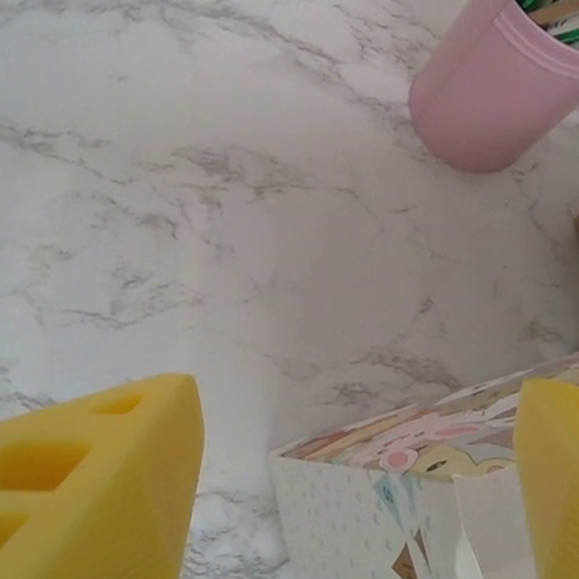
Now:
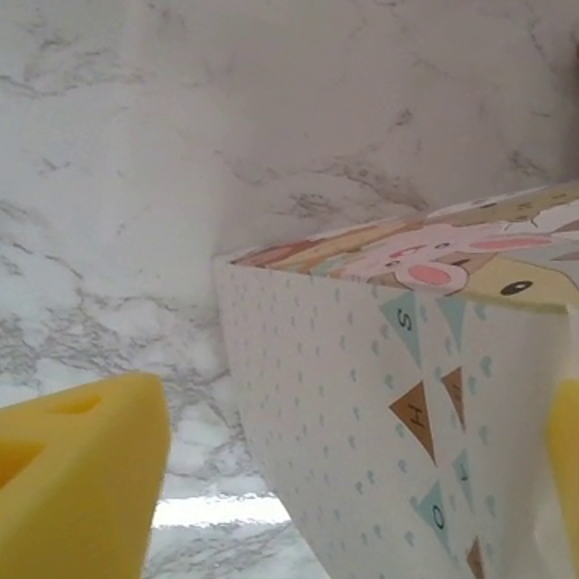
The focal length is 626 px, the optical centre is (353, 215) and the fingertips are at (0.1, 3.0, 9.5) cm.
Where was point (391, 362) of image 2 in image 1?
[386, 529]
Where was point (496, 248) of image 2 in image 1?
[447, 435]
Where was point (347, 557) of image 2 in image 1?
out of view
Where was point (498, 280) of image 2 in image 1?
[429, 461]
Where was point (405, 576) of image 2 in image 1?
out of view
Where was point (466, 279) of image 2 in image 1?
[415, 461]
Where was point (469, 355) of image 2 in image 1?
[420, 517]
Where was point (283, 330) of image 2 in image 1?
[321, 512]
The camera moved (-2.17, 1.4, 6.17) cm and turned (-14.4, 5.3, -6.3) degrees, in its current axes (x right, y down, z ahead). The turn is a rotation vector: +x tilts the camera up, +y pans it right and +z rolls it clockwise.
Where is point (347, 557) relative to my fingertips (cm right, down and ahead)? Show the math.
Same point in image 1: out of view, so can't triangulate
Depth ≈ 18.5 cm
Right of the camera = (x - centre x) × depth / focal length = (347 - 353) × 18.5 / 626 = -0.2 cm
Down from the camera = (y - centre y) × depth / focal length = (557 - 215) × 18.5 / 626 = 10.1 cm
Offset = (right, down, depth) - fingertips = (-0.2, 10.1, 18.5) - (0.1, 3.0, 9.5) = (-0.3, 7.1, 9.0) cm
Would the fingertips close on that exact spot? no
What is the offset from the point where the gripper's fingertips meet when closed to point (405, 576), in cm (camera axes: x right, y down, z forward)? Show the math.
Same point in image 1: out of view, so can't triangulate
Depth ≈ 14.5 cm
Right of the camera = (x - centre x) × depth / focal length = (405 - 353) × 14.5 / 626 = 1.2 cm
Down from the camera = (y - centre y) × depth / focal length = (576 - 215) × 14.5 / 626 = 8.4 cm
Offset = (right, down, depth) - fingertips = (1.2, 8.4, 14.5) - (0.1, 3.0, 9.5) = (1.1, 5.4, 5.0) cm
Would the fingertips close on that exact spot? no
